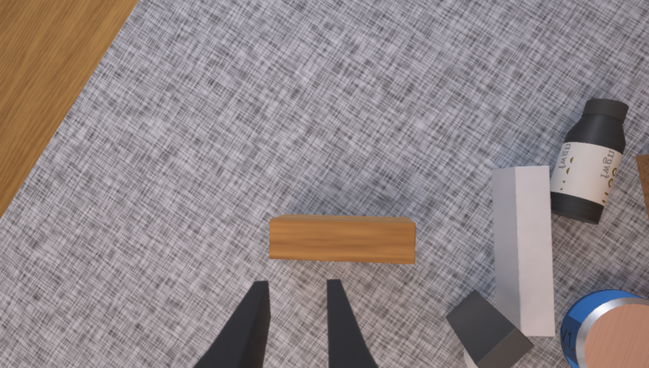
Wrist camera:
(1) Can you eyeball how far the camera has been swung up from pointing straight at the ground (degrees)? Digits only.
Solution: 6
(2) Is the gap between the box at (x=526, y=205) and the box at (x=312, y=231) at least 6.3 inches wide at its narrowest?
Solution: Nope
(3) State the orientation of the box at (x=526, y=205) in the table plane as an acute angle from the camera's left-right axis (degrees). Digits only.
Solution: 88
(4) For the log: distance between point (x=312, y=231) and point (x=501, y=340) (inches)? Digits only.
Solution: 6.0
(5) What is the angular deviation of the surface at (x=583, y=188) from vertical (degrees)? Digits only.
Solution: 73
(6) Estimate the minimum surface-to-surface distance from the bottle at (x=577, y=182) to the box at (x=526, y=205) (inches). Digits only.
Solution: 0.4
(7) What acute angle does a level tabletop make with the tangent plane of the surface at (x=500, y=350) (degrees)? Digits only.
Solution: 1
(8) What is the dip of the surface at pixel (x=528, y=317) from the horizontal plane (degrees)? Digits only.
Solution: 0
